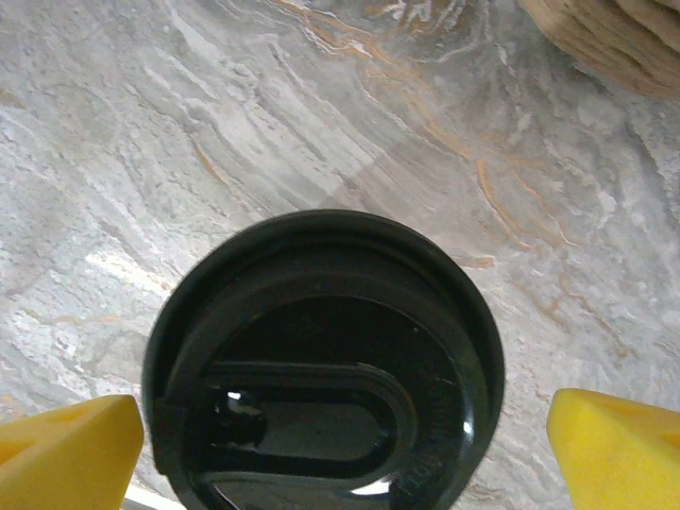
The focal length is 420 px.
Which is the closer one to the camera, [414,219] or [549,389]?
[414,219]

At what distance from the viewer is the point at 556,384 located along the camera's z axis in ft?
0.750

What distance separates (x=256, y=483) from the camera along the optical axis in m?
0.089

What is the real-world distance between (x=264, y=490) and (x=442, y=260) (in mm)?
64

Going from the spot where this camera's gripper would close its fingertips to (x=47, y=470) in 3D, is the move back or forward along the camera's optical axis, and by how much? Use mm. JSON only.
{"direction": "back", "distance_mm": 27}

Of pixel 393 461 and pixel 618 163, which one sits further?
pixel 618 163

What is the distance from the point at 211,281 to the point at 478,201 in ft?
0.492

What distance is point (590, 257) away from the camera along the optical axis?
0.213 meters

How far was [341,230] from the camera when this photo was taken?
92mm

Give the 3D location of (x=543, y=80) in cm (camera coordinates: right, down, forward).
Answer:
(9.4, -8.2, 19.2)

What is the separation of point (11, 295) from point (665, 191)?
0.330m

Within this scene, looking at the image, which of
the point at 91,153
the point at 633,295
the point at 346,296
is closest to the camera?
the point at 346,296

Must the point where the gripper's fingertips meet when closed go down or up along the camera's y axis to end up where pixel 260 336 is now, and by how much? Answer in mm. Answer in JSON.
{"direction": "up", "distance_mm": 19}

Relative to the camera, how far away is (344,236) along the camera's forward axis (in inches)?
3.64

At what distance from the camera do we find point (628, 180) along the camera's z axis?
8.07 inches

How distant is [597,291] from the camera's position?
0.217m

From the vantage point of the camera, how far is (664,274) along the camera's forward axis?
0.713 ft

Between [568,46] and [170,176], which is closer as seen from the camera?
[568,46]

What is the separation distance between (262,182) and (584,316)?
0.182m

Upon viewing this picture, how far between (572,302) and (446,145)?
10.8 cm

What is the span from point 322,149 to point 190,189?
6.5 centimetres

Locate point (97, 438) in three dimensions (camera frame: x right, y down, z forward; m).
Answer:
(-0.047, 0.035, 0.079)

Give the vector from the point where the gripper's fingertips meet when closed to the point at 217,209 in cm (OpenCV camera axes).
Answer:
(-6.0, -5.7, 10.5)

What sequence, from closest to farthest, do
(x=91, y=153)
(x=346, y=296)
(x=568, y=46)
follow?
(x=346, y=296)
(x=568, y=46)
(x=91, y=153)

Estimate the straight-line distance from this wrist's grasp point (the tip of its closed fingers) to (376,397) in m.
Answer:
0.012

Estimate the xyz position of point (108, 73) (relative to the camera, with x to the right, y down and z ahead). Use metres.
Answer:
(-0.103, -0.081, 0.182)

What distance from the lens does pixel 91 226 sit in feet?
0.645
